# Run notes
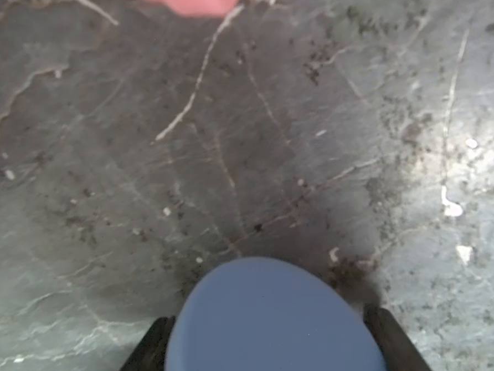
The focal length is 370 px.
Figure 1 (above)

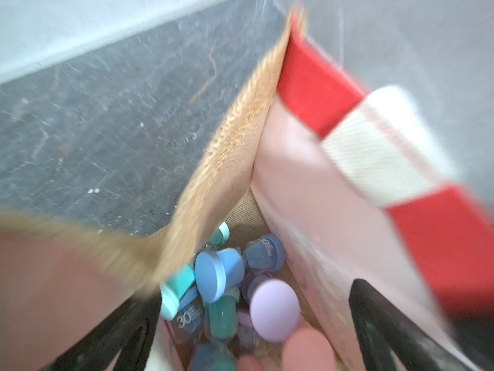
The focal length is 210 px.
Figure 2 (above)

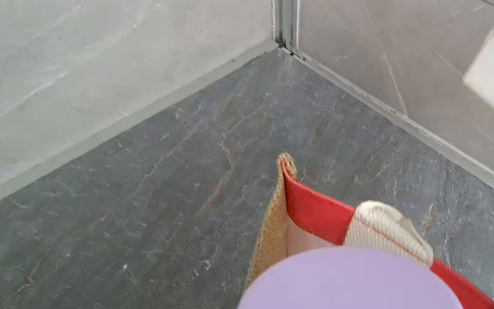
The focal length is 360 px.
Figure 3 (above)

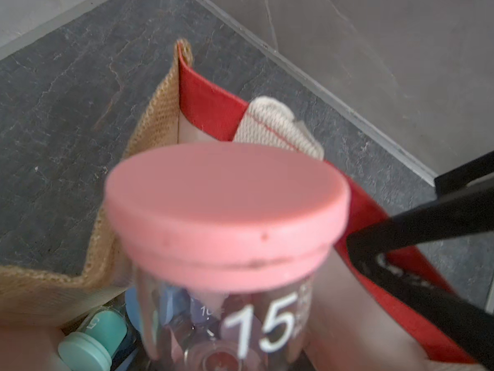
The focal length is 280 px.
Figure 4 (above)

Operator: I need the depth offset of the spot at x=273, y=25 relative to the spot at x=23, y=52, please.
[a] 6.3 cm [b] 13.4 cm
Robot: b
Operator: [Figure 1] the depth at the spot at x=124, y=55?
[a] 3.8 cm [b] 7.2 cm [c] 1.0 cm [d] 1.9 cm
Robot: b
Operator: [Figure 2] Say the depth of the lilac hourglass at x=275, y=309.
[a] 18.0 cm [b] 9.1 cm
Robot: a
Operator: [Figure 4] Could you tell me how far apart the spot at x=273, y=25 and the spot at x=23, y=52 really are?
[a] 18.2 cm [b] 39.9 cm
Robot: b
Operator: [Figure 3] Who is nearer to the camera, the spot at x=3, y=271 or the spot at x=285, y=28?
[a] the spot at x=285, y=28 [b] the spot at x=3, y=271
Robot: b
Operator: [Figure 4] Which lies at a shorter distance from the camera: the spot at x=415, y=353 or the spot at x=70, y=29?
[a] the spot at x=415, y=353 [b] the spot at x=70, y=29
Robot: a
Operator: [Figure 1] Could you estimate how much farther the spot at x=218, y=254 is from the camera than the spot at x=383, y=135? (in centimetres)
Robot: 2.0 cm
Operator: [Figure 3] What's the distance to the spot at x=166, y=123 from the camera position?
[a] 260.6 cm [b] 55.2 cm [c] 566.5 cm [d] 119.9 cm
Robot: b
